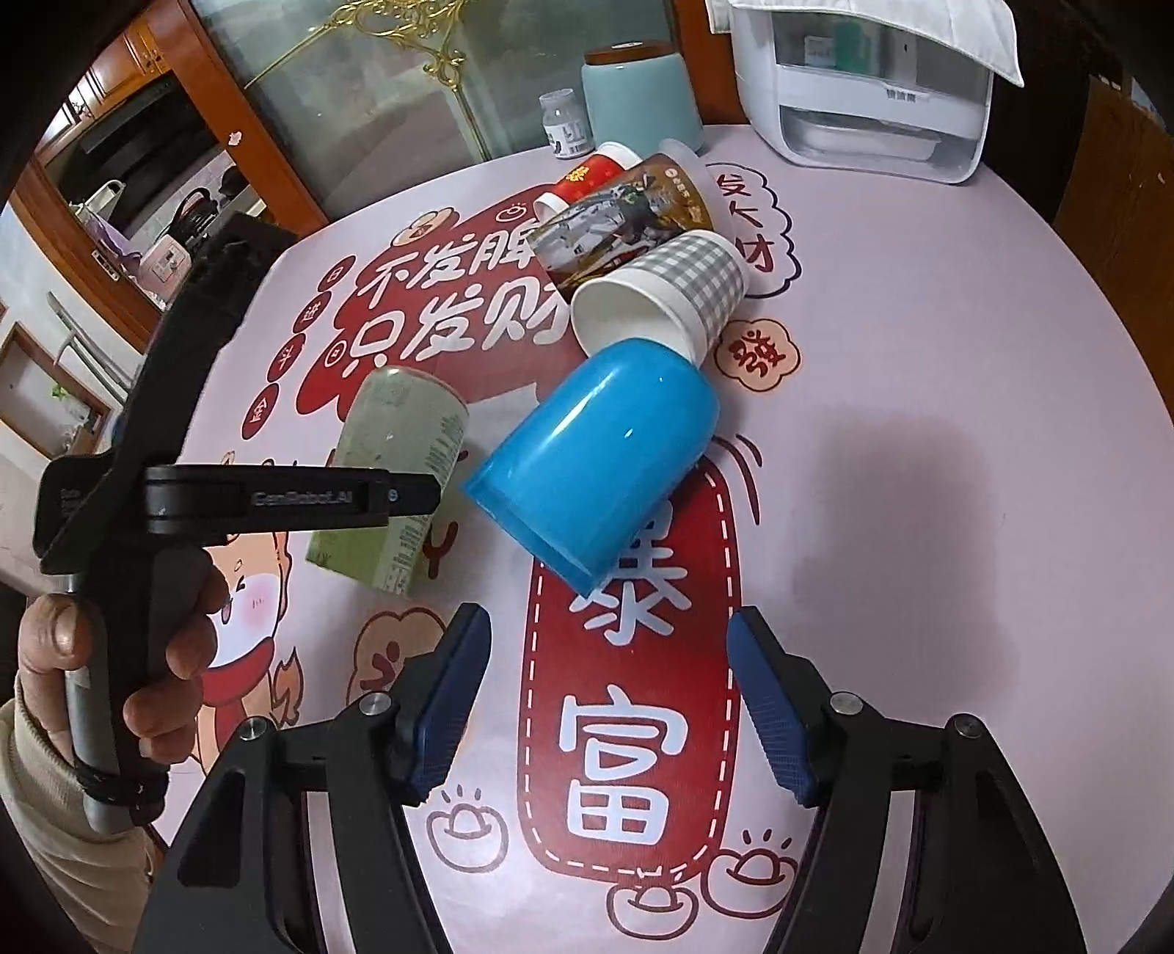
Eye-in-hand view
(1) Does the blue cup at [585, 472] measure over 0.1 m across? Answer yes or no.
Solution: no
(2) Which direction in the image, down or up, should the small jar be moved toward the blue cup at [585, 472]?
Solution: down
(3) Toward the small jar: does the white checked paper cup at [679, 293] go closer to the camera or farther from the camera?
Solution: farther
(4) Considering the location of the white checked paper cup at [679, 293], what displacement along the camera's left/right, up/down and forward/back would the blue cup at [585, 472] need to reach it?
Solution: right 0.040 m, then up 0.083 m, then forward 0.021 m
